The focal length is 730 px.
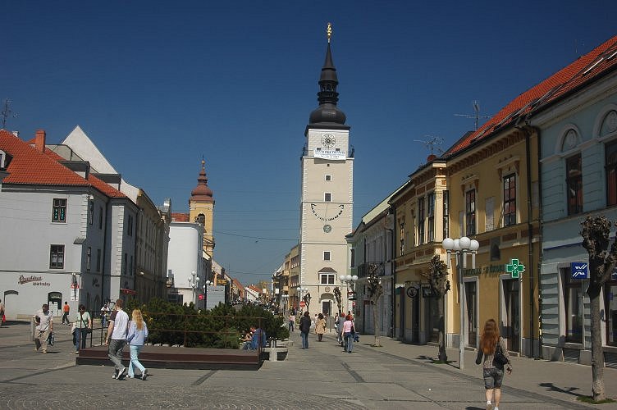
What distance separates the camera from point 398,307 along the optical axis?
1710 inches

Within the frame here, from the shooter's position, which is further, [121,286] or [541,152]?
[121,286]

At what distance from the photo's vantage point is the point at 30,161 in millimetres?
50344

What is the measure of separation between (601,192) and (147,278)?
181 ft

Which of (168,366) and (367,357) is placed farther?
(367,357)

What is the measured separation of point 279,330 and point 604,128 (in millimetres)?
13172

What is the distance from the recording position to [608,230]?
1441 cm

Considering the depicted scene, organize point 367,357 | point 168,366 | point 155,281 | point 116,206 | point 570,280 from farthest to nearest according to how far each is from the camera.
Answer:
point 155,281, point 116,206, point 367,357, point 570,280, point 168,366

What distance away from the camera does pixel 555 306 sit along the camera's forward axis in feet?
75.7

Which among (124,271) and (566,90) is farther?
(124,271)

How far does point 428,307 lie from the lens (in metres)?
36.3

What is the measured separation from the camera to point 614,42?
25.3 m

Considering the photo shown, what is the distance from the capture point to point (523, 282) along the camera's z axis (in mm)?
25188

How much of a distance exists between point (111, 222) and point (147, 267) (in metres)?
14.9

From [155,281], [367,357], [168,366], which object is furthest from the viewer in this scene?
[155,281]

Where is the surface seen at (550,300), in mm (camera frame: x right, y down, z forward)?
(7749, 3055, 23391)

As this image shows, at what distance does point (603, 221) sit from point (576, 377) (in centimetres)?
570

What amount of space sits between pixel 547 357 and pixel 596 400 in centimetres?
1001

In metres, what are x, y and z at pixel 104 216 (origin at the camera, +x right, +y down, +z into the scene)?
(-15.29, 0.83, 54.88)

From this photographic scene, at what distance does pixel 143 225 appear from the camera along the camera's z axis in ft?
219

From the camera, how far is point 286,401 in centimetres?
1299

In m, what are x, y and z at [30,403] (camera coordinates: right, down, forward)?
(-4.44, 3.17, 11.70)

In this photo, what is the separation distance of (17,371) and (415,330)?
25030mm
